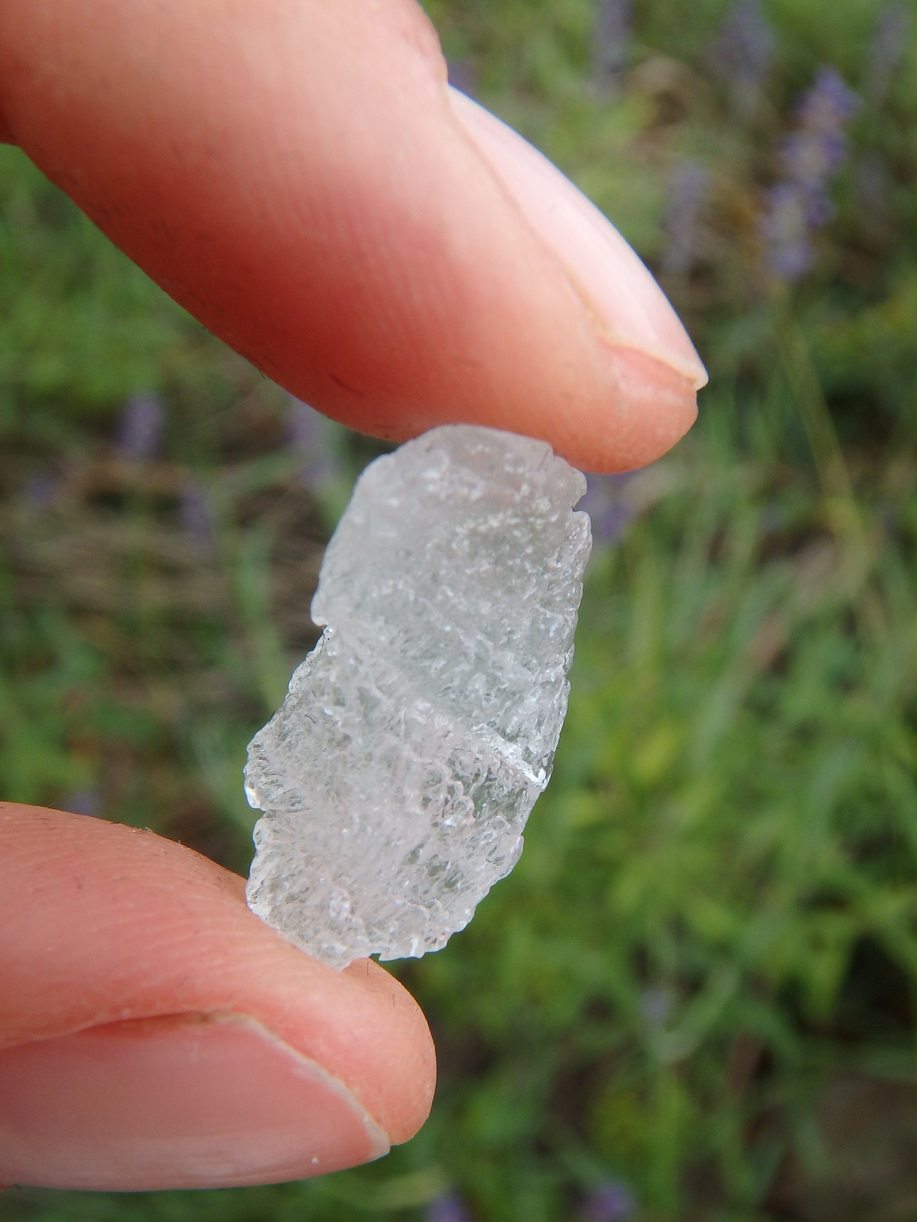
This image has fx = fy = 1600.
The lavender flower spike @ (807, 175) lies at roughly 12.4 inches from the camera.
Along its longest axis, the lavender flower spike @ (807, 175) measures 1.7 inches.
